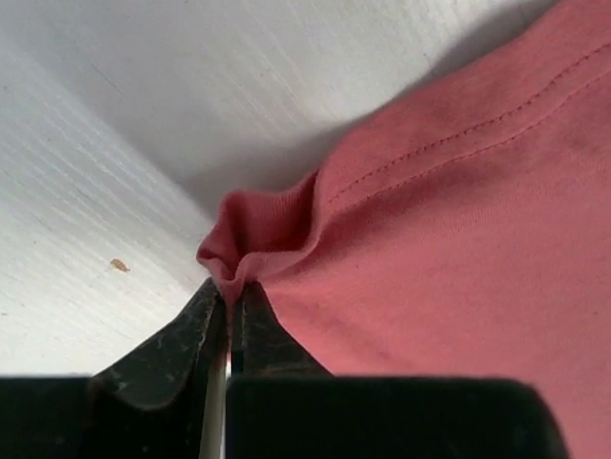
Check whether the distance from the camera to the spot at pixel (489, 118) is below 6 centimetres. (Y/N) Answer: N
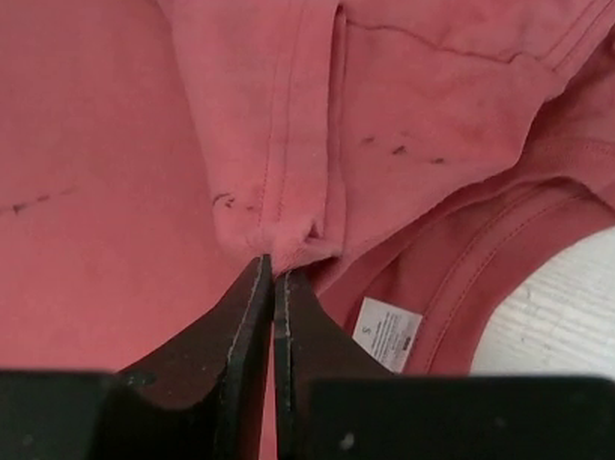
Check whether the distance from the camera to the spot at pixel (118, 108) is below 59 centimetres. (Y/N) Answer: Y
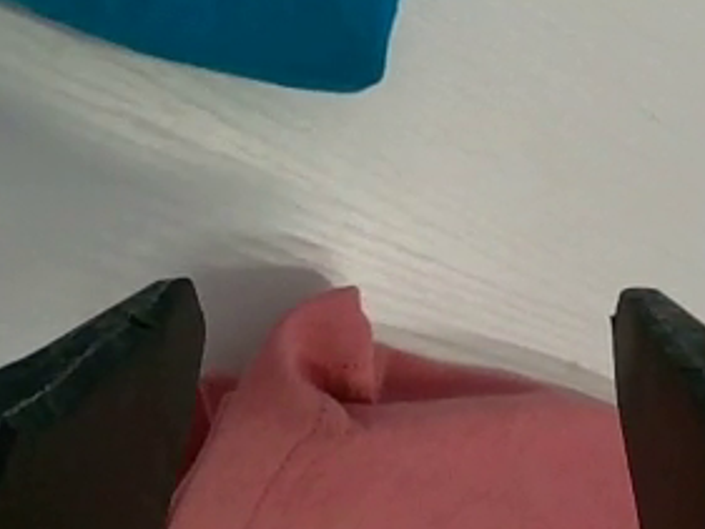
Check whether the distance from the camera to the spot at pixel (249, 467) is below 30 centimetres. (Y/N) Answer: Y
